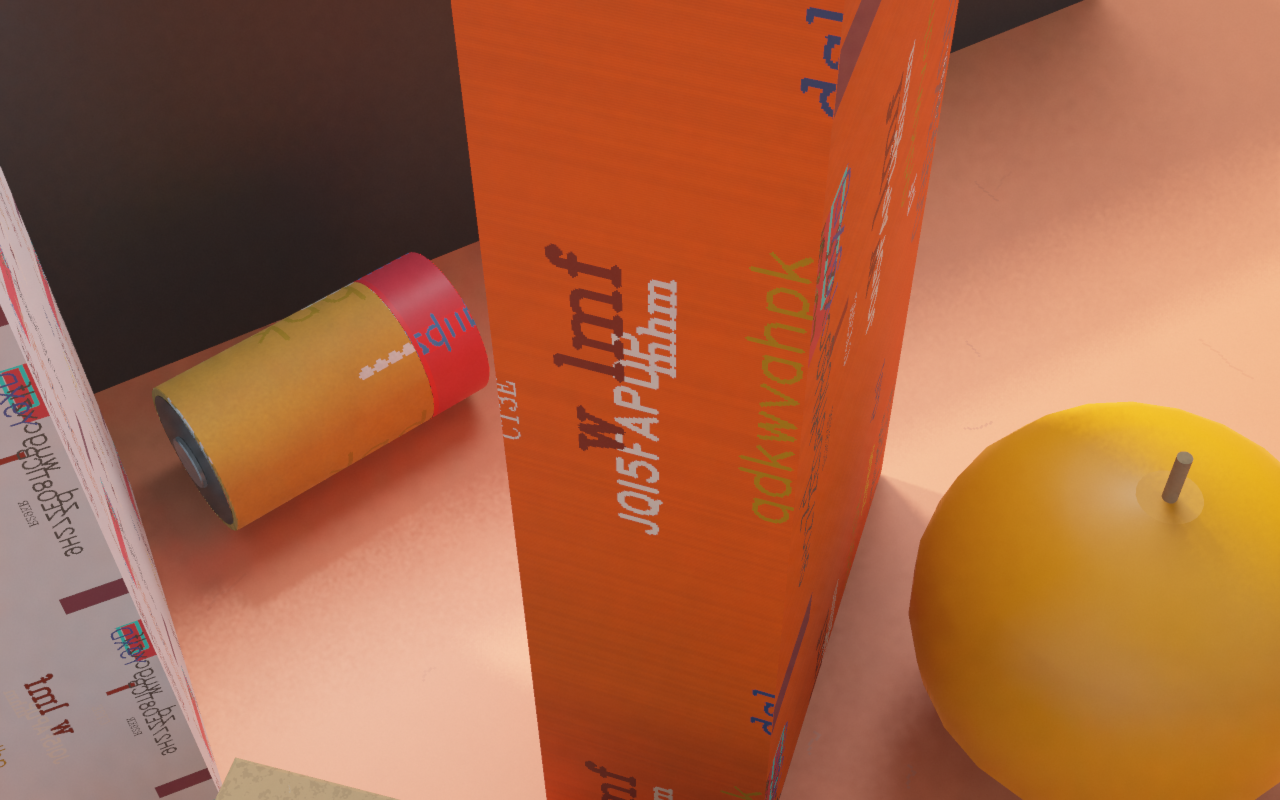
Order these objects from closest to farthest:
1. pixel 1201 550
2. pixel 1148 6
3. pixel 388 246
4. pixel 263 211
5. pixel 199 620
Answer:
pixel 1201 550, pixel 199 620, pixel 263 211, pixel 388 246, pixel 1148 6

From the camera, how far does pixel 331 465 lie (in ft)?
1.117

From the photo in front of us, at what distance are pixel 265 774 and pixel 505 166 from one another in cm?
11.4

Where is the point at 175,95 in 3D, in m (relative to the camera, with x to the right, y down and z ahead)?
(-0.090, -0.059, 0.328)

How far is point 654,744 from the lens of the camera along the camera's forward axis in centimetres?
27.6

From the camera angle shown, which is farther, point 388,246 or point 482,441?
point 388,246

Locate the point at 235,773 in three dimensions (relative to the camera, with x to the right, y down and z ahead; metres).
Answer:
(-0.061, 0.056, 0.253)

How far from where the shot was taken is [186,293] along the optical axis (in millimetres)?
365

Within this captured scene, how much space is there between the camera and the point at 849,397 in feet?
0.817

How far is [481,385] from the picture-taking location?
14.06 inches

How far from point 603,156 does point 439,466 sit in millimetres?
187

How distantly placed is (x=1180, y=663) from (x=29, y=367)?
0.171 m

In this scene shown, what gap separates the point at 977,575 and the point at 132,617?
0.431 feet

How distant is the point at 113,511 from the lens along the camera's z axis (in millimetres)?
269

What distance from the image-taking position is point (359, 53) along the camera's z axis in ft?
1.128

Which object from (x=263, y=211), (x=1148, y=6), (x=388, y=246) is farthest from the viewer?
(x=1148, y=6)

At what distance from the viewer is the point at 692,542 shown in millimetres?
228

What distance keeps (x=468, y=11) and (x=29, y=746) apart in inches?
5.87

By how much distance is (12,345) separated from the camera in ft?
0.657

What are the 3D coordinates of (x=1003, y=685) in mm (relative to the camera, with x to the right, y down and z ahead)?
(58, 45, 268)

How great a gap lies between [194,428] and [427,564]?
0.177 feet
